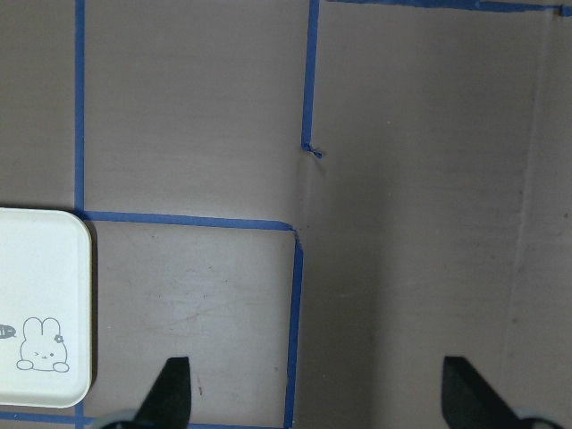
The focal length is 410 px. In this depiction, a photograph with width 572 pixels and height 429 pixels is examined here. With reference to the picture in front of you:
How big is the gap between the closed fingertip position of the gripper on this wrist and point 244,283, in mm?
304

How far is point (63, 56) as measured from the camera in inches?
16.95

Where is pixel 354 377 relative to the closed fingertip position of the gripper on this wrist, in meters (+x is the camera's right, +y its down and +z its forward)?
(0.063, 0.126, 0.310)

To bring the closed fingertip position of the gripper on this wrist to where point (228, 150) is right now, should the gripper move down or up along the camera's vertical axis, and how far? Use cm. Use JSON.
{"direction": "up", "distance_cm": 12.7}

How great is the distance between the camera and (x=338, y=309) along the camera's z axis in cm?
46.1

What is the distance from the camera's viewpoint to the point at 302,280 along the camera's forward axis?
458mm

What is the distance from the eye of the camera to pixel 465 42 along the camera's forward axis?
0.430 m

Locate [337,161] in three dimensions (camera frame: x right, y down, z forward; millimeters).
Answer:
(52, -59, 443)

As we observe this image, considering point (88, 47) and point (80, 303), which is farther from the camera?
point (80, 303)

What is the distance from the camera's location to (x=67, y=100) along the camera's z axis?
0.436 m

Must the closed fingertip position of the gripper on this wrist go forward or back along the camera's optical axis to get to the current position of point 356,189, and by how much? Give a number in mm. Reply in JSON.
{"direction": "forward", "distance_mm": 286}

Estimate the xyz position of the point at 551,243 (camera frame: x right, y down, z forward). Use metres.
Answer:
(0.290, 0.030, 0.454)

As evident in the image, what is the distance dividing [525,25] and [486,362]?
0.367 m

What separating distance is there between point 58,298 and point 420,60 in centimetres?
46.8

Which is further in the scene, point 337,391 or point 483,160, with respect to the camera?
point 337,391

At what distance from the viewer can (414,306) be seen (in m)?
0.461

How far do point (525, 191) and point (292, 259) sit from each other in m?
0.263

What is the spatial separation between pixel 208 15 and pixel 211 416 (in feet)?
1.443

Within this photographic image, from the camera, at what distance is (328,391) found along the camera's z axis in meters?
0.472

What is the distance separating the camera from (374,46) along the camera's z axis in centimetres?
43.0

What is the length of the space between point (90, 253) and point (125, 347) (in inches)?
4.45

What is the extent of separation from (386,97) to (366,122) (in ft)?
0.107

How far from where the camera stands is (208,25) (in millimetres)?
427

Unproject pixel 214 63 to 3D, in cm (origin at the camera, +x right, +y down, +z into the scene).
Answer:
(-7.7, -15.9, 43.2)

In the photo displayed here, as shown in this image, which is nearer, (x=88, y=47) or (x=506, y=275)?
(x=88, y=47)
